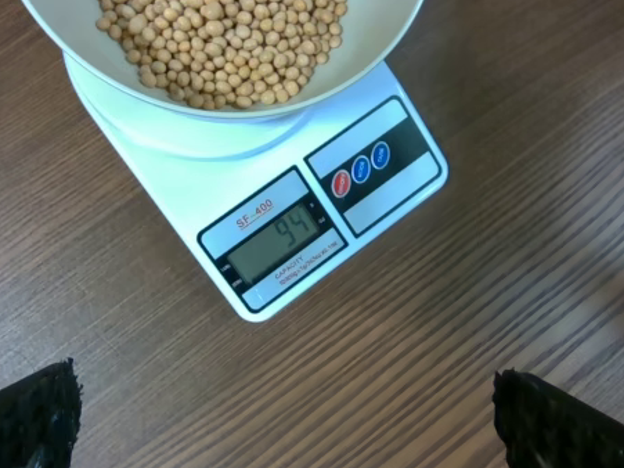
1. Scanning this image left to right, as in English, would you reach the bowl located at column 62, row 3 after or before the centre?
before
2. Moving sideways at a steady speed, the bowl located at column 62, row 3 would exit the picture quickest by heading which way, right or left?
left
